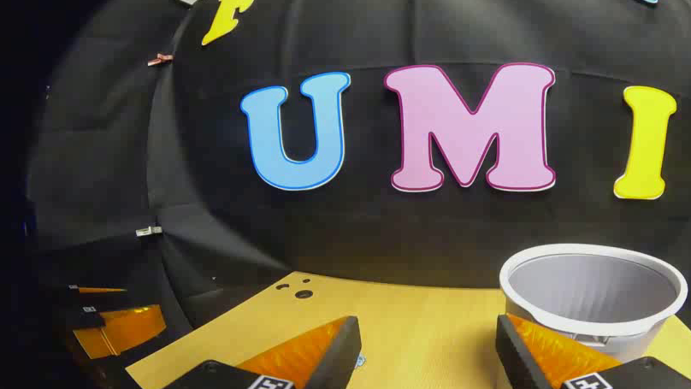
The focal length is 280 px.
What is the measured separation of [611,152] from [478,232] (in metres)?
0.367

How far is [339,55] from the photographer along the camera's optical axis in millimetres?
595

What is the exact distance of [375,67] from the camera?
561 mm

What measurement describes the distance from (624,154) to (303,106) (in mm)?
757

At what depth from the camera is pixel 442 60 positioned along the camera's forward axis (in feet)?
1.632

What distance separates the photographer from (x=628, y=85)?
30.8 cm

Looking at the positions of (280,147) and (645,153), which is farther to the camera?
(280,147)

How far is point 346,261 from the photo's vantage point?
67.7 centimetres

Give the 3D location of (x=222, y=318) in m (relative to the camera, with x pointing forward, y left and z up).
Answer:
(0.579, 0.335, -0.336)

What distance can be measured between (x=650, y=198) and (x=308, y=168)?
0.812 meters

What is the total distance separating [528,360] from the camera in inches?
2.85

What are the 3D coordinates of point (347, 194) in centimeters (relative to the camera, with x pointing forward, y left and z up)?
(63.2, -0.4, 0.0)

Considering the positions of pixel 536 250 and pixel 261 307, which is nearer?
pixel 536 250

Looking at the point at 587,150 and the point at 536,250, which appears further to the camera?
the point at 587,150

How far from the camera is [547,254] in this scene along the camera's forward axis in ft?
0.875

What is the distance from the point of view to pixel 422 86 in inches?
20.28

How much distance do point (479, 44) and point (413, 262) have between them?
23.16 inches

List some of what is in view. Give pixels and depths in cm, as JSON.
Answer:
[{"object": "white ribbed garbage bin", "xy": [593, 297], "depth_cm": 22.9}]
